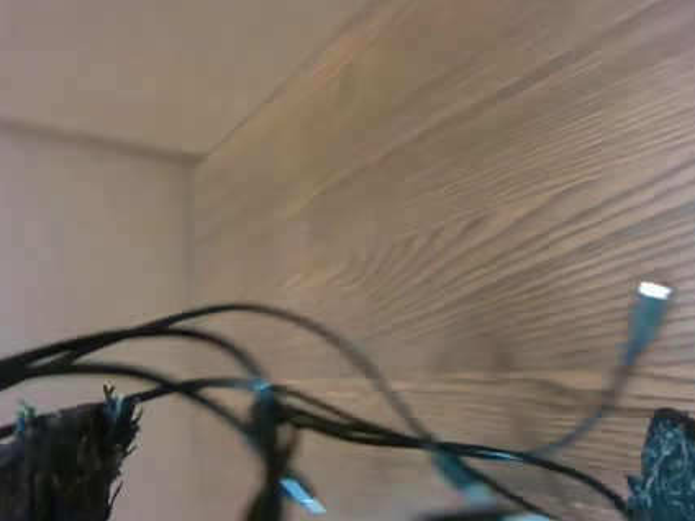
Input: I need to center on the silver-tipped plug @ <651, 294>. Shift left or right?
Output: right
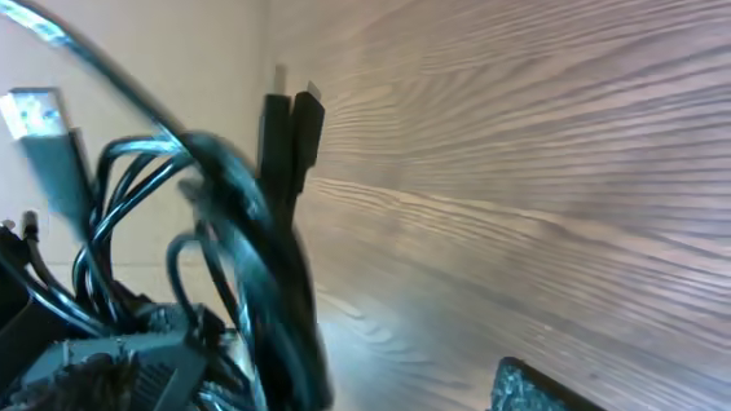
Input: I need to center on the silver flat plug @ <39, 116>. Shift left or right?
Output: left
